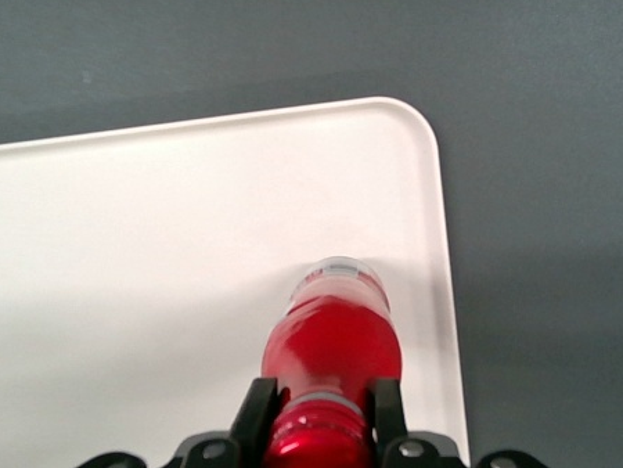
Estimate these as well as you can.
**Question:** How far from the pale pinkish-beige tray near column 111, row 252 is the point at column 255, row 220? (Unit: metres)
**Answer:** Roughly 0.084 metres

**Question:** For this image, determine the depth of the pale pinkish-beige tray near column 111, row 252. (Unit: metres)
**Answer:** Roughly 0.312 metres

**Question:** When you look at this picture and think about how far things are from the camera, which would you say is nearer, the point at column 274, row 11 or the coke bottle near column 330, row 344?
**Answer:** The coke bottle near column 330, row 344

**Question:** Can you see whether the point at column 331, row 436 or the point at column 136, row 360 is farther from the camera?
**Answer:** The point at column 136, row 360

